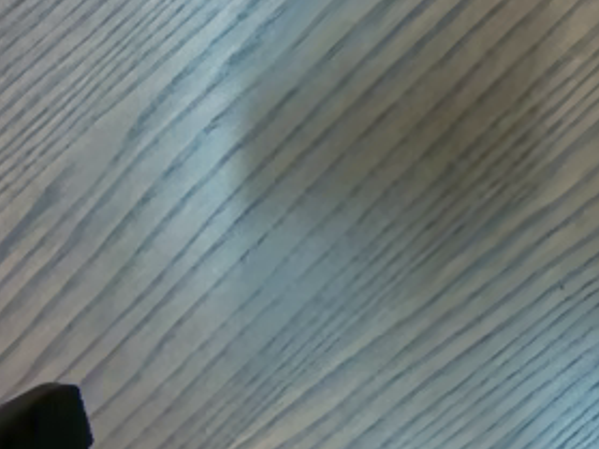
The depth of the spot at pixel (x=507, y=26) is 24.2 centimetres.
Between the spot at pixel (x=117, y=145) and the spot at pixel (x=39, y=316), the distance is 7.2 centimetres.
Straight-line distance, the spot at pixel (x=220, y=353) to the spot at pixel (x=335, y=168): 8.5 centimetres.
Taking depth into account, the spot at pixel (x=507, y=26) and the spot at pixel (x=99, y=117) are 15.1 centimetres apart.
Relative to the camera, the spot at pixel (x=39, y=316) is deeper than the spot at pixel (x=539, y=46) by 3.7 centimetres.
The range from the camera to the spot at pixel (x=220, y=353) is 28.0 centimetres.
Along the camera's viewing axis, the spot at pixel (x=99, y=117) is 26.1 centimetres out.
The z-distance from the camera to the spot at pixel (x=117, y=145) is 26.3 centimetres.
